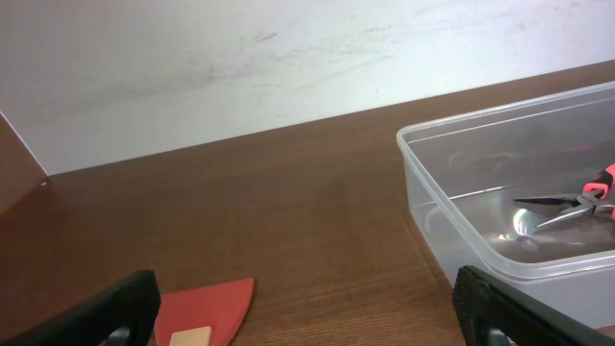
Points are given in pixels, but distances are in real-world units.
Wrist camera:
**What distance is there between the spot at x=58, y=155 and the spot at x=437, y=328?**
About 72.6 centimetres.

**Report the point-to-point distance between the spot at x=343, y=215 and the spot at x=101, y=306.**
That's roughly 31.1 centimetres.

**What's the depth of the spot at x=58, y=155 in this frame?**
About 61.6 centimetres from the camera.

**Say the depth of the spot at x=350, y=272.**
29.8 centimetres from the camera.

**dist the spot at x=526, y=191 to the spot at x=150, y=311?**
It comes to 38.1 centimetres.

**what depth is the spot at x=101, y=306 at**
7.0 centimetres, roughly.

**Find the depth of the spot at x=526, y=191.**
34.2 centimetres.

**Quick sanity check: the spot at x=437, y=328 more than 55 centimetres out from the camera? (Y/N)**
N.

